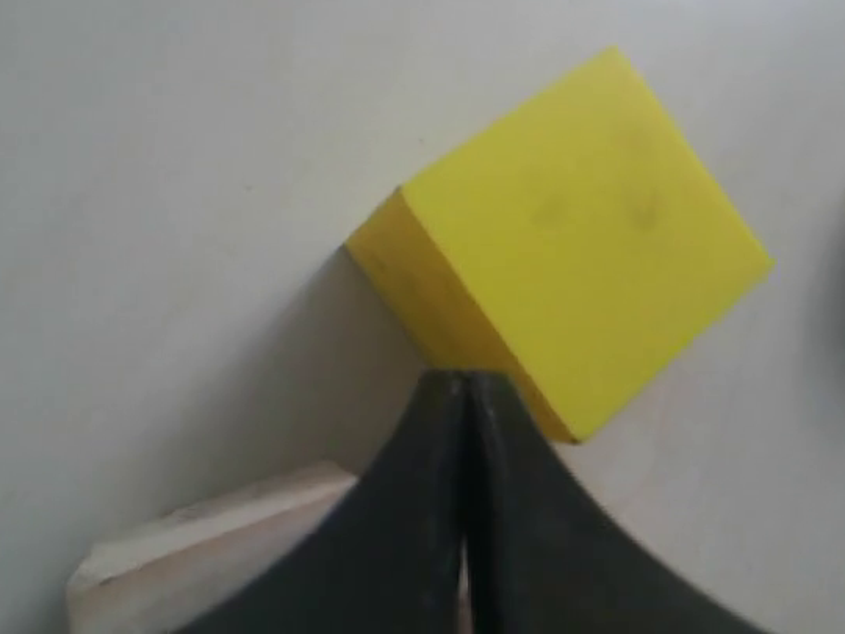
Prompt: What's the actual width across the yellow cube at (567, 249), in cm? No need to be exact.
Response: 8

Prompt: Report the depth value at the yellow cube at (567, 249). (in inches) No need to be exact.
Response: 6

